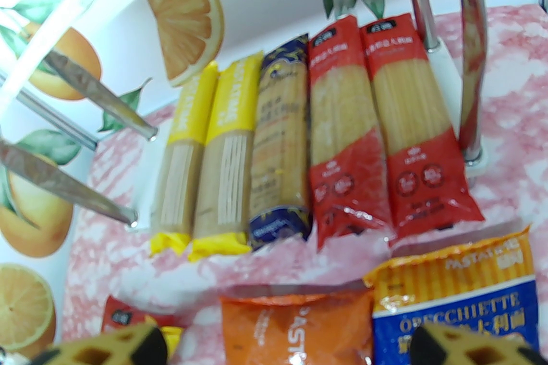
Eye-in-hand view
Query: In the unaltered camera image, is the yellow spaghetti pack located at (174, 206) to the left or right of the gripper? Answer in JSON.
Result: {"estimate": "left"}
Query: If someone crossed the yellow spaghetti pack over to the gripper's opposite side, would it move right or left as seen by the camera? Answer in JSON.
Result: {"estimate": "right"}
